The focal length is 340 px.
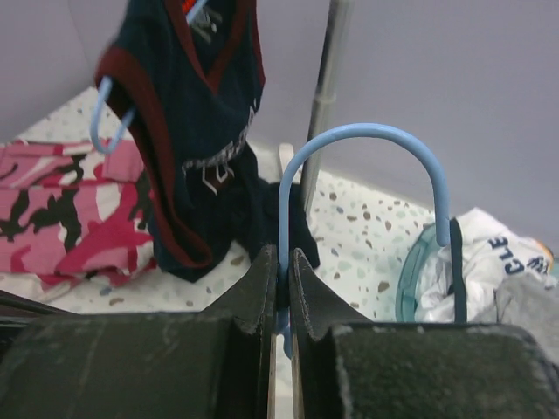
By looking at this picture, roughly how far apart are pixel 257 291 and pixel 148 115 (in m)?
0.173

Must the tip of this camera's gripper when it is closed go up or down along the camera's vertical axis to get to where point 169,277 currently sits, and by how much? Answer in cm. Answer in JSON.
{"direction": "down", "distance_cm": 7.3}

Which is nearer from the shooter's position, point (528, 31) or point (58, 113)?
point (528, 31)

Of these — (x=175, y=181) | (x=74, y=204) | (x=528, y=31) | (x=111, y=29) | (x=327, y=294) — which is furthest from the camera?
(x=111, y=29)

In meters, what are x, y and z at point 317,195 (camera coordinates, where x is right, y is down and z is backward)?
(0.057, -0.036, -0.636)

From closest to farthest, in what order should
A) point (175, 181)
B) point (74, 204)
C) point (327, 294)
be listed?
point (327, 294)
point (175, 181)
point (74, 204)

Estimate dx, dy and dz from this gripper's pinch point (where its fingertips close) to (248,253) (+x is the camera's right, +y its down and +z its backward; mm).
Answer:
(-58, 43, -389)

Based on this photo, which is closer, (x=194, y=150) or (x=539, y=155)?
(x=194, y=150)

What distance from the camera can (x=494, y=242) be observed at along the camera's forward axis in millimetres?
484

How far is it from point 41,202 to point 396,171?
0.599 meters

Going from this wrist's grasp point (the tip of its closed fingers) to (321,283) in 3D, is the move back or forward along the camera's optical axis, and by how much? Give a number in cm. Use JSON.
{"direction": "back", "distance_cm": 4.9}

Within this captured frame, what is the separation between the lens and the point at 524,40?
43.7 centimetres

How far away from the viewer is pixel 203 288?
1.624 ft

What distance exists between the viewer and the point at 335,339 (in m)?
0.034

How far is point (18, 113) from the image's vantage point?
646 millimetres

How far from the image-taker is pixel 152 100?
0.215 metres

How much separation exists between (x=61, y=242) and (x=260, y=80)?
360 millimetres

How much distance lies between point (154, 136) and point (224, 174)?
0.912 feet

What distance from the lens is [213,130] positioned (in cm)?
34.5

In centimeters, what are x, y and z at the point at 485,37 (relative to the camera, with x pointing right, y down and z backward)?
(26.4, -23.5, -45.0)

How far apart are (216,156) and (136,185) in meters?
0.214

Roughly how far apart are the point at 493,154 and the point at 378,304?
1.022 feet

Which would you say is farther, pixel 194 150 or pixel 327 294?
pixel 194 150

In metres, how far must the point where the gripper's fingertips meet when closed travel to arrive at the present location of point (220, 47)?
0.275

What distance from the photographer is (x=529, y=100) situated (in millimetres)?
483

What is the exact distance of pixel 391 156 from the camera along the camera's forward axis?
2.088 ft

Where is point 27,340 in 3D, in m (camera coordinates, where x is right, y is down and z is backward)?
(-0.025, 0.012, -0.032)
